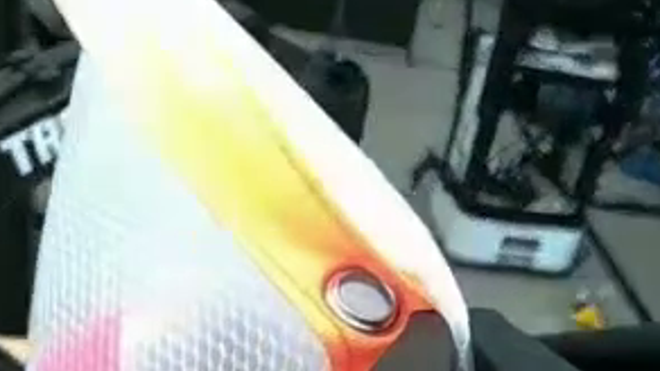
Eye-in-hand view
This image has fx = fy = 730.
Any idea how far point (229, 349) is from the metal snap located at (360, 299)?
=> I get 0.026 m.
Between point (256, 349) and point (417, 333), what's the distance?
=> approx 0.037 m
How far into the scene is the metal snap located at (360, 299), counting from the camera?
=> 0.110 m, roughly.
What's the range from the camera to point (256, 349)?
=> I'd say 0.120 m.
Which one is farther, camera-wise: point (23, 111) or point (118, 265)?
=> point (23, 111)
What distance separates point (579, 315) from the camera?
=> About 2.624 m from the camera.
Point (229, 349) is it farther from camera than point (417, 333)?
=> Yes
